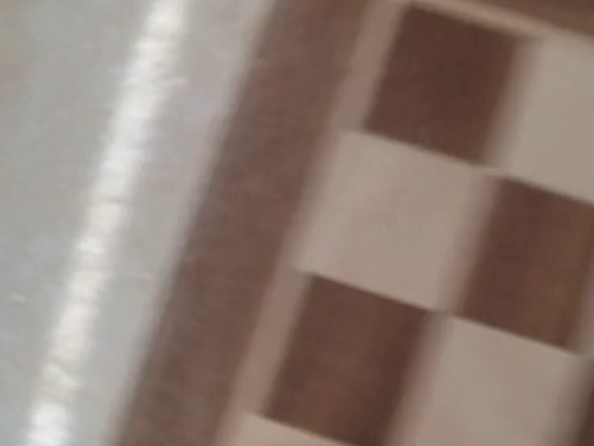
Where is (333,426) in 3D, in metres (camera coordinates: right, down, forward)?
(0.007, 0.040, 0.158)

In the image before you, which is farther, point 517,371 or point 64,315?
point 64,315

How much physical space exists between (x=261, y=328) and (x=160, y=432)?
0.029m

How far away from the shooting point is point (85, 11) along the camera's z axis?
19.9 centimetres

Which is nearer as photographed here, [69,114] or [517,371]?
[517,371]

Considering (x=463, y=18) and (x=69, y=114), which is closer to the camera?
(x=463, y=18)

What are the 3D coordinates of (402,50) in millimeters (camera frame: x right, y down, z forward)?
(22, -36, 167)

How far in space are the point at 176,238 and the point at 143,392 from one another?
0.042m

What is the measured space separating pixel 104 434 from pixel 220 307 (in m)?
0.049

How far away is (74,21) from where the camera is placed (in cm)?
19.9

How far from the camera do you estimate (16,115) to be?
0.646ft

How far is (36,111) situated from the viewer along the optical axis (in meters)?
0.197

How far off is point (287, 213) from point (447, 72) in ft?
0.144

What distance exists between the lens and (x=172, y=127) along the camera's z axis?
194mm

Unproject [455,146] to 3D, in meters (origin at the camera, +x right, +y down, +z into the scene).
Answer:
(0.032, -0.016, 0.163)

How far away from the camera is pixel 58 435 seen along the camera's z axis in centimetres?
18.5

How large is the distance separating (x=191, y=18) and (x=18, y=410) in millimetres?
103

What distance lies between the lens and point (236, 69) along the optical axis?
0.638 feet

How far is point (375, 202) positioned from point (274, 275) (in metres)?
0.025

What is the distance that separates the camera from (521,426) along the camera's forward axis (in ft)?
0.508

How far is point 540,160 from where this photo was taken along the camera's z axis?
0.162 meters
